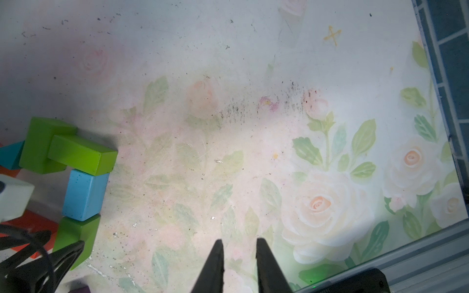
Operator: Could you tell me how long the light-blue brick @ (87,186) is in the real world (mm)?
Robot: 58 mm.
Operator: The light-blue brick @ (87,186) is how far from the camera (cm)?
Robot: 21.0 cm.
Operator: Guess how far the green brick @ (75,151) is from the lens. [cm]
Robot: 20.5 cm.
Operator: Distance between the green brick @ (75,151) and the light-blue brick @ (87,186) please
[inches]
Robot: 1.7 in.
